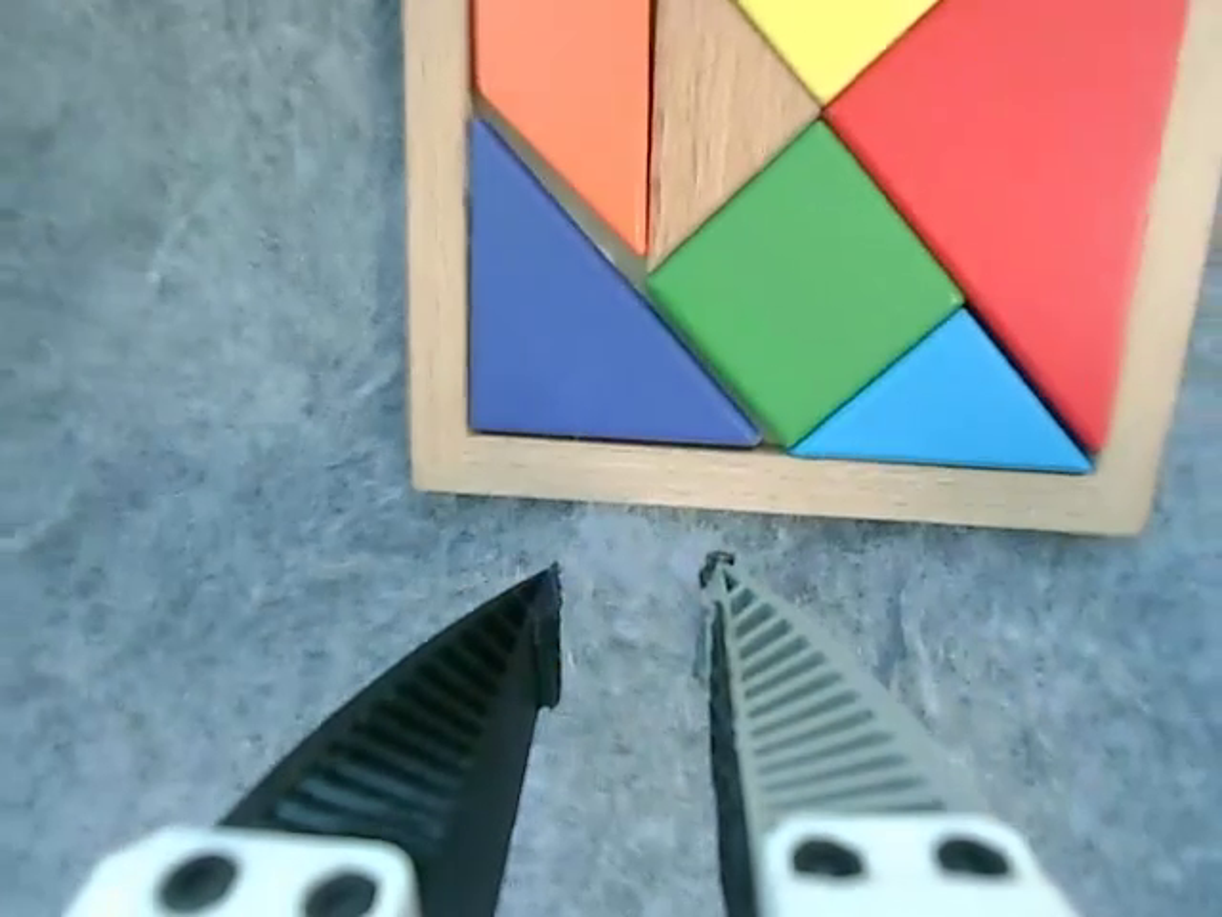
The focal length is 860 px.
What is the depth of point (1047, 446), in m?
0.14
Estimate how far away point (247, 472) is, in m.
0.16
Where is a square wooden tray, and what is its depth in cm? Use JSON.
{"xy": [766, 482], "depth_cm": 14.1}
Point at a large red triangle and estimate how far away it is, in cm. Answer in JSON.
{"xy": [1043, 172], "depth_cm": 12.5}
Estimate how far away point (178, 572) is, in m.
0.16
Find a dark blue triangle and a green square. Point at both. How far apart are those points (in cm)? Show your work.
Dark blue triangle: at (562, 344), depth ≈ 13.7 cm
Green square: at (800, 279), depth ≈ 13.1 cm
Offset in the image plane ≈ 3.8 cm
Depth offset = 13.7 - 13.1 = 0.6 cm
Straight-line distance = √(offset in the image plane² + depth offset²) = √(3.8² + 0.6²) = 3.8 cm
